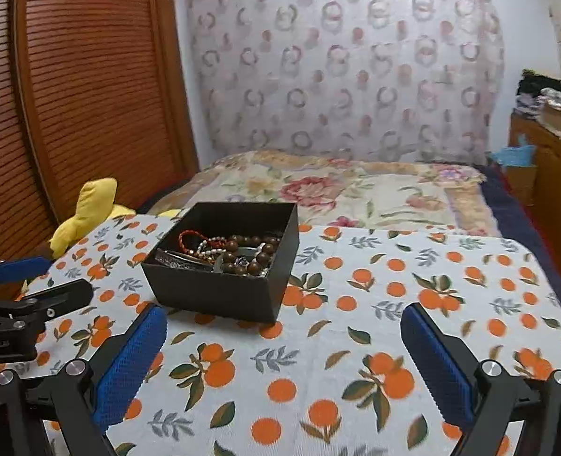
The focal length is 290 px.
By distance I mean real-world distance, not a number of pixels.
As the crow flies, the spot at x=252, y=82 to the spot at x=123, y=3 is 126.3 centimeters.
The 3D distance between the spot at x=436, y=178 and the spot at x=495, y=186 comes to 28.4 centimeters.
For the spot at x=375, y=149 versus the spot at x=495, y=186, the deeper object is the spot at x=375, y=149.
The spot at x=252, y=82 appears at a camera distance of 195.8 centimeters.
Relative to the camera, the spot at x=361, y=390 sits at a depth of 18.2 centimeters.
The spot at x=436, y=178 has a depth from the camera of 112.5 centimeters.
